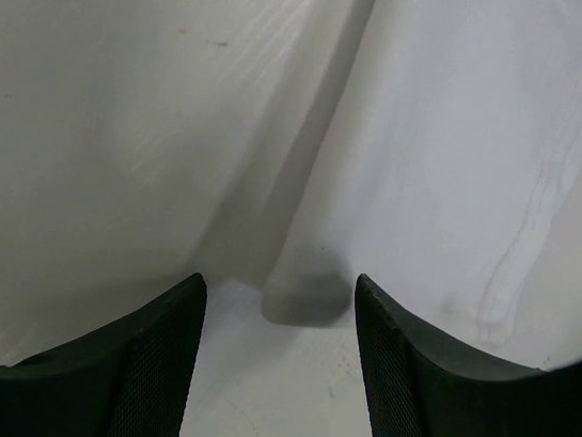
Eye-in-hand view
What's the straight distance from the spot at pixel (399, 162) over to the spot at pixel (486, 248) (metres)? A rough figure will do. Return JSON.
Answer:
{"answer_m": 0.08}
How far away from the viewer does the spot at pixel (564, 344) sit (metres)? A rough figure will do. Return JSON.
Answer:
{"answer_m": 0.32}
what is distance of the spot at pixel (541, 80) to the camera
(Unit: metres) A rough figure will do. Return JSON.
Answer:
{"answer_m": 0.21}
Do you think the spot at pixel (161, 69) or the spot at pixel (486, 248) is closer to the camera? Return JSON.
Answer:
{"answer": "spot at pixel (161, 69)"}
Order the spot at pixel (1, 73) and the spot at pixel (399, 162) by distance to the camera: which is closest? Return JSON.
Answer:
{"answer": "spot at pixel (1, 73)"}
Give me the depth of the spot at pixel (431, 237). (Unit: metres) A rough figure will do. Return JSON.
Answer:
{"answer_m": 0.21}
